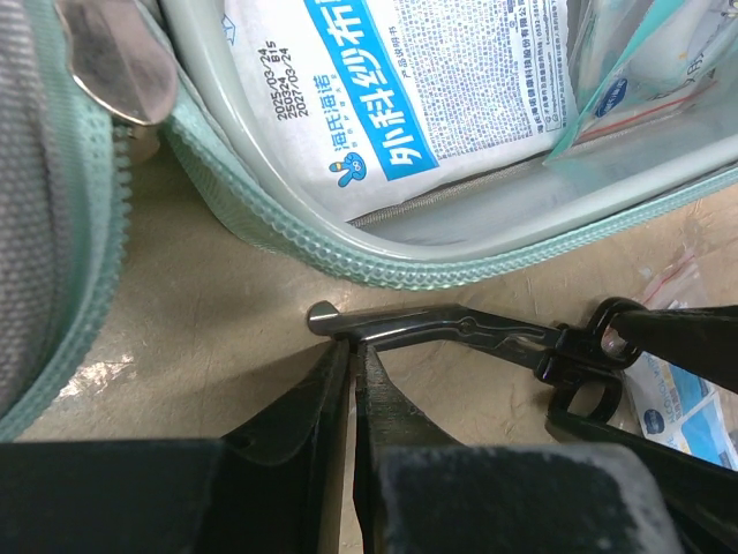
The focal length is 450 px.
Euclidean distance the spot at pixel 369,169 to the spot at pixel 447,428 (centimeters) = 10.7
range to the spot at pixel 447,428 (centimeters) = 17.3
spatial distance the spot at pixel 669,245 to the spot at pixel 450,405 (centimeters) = 13.2
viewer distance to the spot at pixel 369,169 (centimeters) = 11.6
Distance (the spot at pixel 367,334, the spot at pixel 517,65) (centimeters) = 9.6
